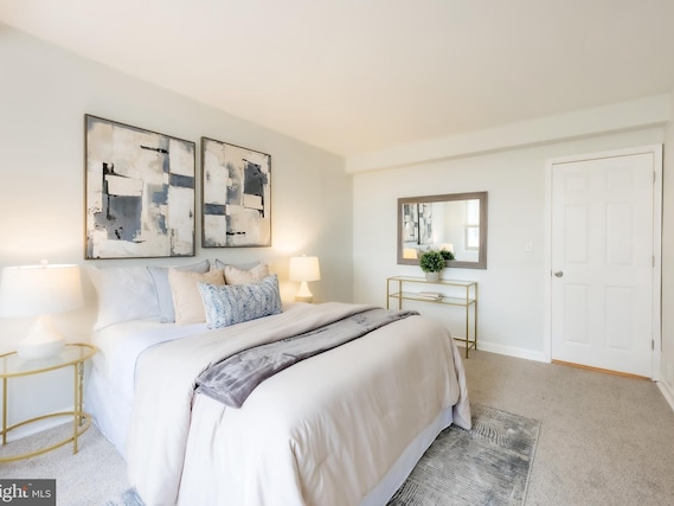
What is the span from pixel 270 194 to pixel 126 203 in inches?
53.7

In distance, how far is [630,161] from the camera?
291 cm

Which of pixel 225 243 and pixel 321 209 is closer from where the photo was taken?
pixel 225 243

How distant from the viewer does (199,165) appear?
300 cm

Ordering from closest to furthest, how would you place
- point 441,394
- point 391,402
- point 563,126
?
point 391,402 → point 441,394 → point 563,126

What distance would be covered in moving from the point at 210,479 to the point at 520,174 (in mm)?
3662

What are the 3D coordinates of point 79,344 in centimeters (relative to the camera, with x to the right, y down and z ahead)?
(-161, 57, 221)

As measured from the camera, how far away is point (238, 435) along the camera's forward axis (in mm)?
1197

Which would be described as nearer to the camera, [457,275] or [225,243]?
[225,243]

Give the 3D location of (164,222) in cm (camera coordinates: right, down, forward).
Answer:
(-137, -25, 276)

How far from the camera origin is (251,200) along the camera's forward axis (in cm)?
340

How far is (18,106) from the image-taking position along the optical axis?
6.94ft

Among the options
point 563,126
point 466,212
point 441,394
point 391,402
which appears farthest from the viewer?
point 466,212

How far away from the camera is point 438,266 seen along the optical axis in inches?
151

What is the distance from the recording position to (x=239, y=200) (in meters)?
3.30

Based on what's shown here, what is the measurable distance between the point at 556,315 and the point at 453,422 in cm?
188

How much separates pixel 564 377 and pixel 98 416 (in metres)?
3.63

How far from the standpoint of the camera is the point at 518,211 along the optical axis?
3503 mm

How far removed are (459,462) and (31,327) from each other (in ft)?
8.62

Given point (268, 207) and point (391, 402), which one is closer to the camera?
point (391, 402)

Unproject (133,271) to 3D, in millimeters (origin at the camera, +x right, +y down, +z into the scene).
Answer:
(-1410, 131, 2426)

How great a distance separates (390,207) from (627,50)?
274 cm

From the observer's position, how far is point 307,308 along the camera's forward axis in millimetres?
2586
